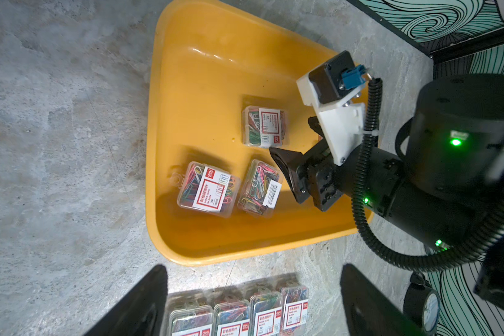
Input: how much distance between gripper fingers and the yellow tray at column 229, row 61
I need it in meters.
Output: approximately 0.264m
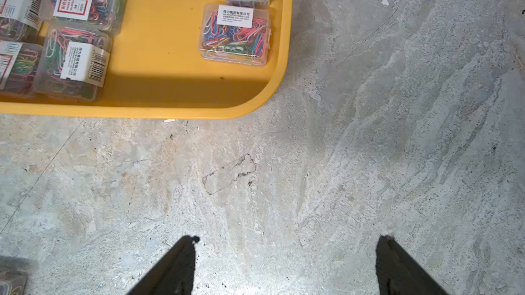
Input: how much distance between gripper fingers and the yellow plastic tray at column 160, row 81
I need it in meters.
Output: approximately 0.229m
